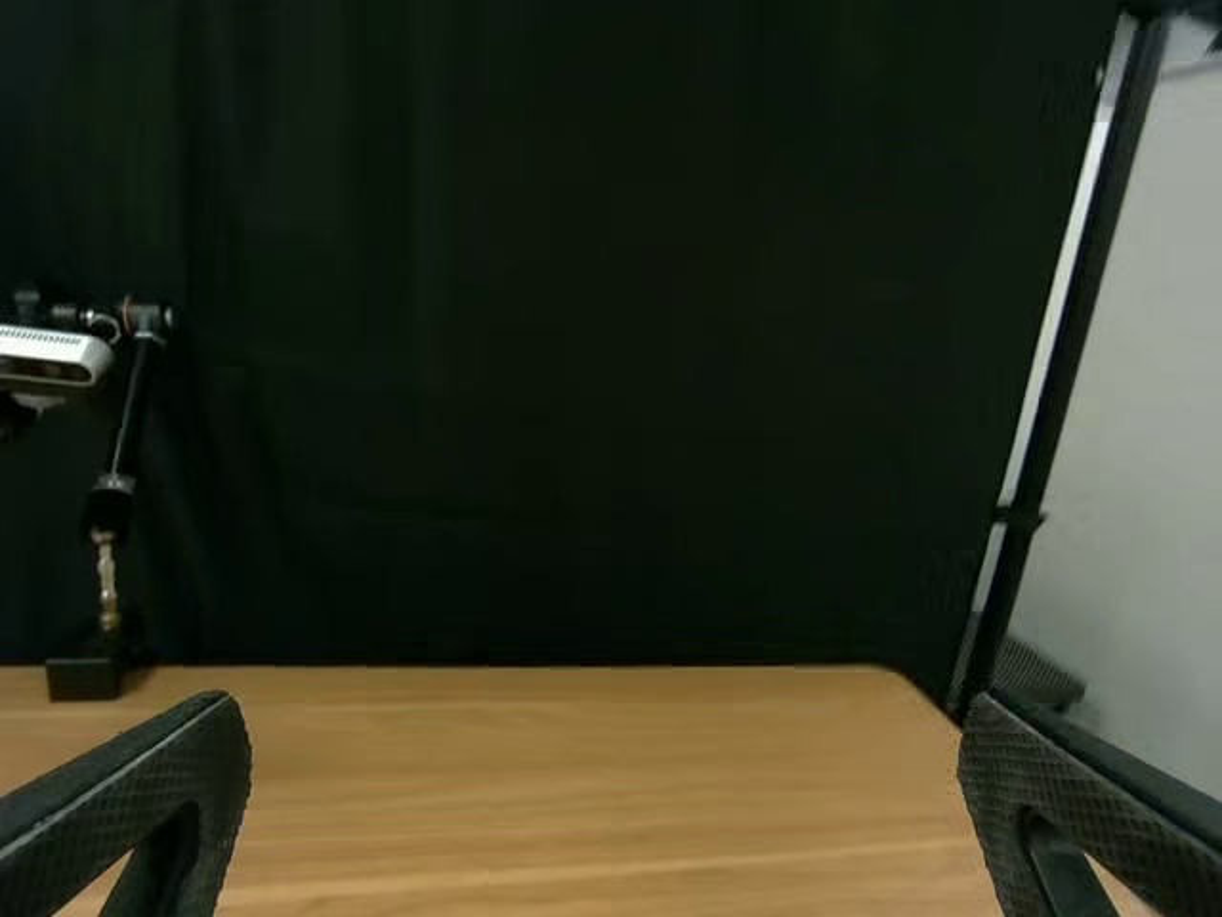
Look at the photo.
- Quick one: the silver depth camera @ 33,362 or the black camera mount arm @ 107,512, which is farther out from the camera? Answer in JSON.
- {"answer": "black camera mount arm"}
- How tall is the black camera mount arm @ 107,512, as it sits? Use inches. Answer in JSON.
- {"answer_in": 10.4}
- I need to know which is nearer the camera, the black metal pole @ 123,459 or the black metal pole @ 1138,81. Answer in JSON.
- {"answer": "black metal pole @ 123,459"}
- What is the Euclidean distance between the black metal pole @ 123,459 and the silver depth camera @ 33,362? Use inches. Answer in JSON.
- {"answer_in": 6.7}
